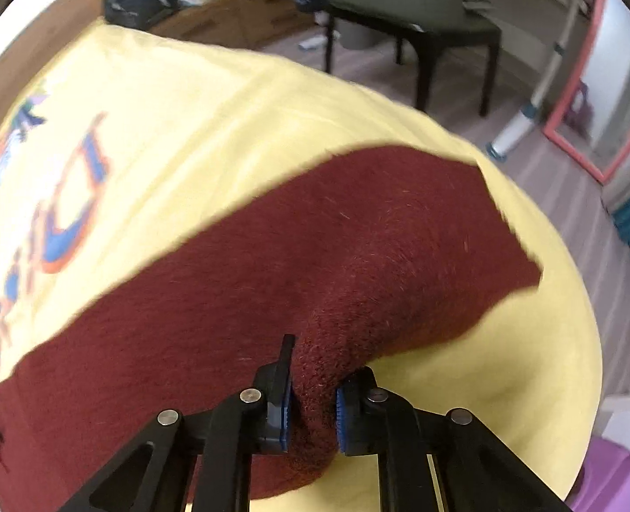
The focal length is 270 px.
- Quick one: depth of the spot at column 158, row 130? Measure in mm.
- 214 mm
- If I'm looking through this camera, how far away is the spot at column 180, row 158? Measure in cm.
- 19.0 cm
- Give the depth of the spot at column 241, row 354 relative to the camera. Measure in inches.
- 5.1 in
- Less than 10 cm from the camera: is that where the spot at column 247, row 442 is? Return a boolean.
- True
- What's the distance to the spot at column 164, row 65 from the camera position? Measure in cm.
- 29.5 cm
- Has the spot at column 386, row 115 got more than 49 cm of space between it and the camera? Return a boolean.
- False
